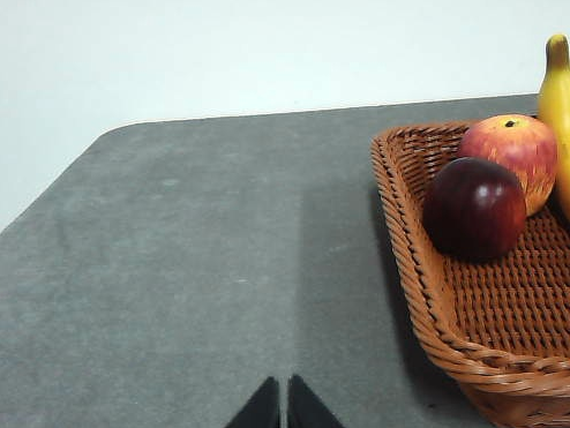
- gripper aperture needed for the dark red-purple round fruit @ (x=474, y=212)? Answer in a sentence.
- In reality, the dark red-purple round fruit @ (x=474, y=212) is 6.2 cm wide.
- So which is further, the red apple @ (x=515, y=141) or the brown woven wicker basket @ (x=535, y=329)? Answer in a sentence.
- For the red apple @ (x=515, y=141) versus the brown woven wicker basket @ (x=535, y=329), the deeper object is the red apple.
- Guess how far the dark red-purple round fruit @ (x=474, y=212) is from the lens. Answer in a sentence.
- The range from the camera to the dark red-purple round fruit @ (x=474, y=212) is 32.3 cm.
